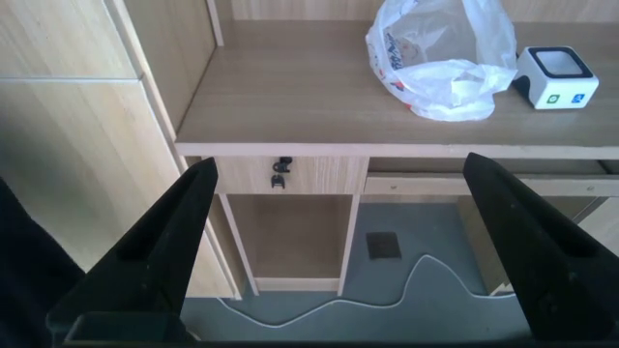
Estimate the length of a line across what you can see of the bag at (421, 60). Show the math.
Physical size ≈ 23.4 cm
Edges: (370, 60), (515, 60)
Size in the image = 515 − 370 = 145 px
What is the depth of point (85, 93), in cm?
43.5
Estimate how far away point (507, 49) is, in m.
0.519
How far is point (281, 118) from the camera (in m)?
0.544
